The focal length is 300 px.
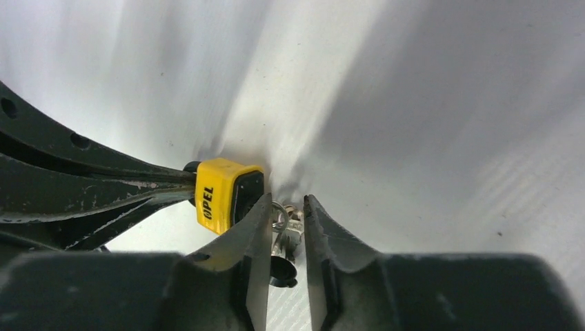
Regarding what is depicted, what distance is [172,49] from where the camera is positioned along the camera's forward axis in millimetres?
217

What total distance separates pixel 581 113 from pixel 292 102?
0.13m

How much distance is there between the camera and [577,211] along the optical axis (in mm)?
119

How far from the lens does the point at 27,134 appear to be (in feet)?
0.36

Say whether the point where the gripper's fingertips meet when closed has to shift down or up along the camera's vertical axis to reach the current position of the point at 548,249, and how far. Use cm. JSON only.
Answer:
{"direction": "down", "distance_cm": 1.8}

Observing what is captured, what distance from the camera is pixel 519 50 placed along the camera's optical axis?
0.12 m

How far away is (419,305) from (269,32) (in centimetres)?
17.6

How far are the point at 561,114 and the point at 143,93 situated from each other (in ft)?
0.85

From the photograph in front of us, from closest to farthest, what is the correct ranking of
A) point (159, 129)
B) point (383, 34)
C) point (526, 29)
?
point (526, 29)
point (383, 34)
point (159, 129)

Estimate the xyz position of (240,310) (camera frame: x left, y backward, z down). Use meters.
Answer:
(0.011, -0.062, 0.030)

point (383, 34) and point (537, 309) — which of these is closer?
point (537, 309)

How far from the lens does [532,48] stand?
0.12 meters

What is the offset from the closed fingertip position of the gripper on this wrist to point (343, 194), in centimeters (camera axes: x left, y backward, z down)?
(-3.1, -1.6, -0.1)

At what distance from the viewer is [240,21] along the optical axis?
7.32 inches

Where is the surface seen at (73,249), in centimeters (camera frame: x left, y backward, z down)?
(11.9, -16.2, 4.6)

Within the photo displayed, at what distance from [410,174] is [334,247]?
0.273 feet

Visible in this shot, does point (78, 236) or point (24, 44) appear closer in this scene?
point (78, 236)

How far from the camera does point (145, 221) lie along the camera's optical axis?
255 mm

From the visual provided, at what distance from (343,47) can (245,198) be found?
0.322 feet

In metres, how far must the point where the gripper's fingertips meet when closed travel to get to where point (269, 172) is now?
0.04

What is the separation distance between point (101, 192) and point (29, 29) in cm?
30.8

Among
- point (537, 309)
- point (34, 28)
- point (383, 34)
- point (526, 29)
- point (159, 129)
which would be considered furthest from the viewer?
point (34, 28)

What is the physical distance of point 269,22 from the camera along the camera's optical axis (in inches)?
6.93

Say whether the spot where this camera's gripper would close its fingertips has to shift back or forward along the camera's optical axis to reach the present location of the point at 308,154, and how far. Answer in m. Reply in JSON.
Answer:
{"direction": "forward", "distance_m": 0.024}

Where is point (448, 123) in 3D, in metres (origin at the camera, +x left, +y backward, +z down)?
(-0.073, -0.137, -0.020)

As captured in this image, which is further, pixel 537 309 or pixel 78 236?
pixel 78 236

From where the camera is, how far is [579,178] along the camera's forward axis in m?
0.12
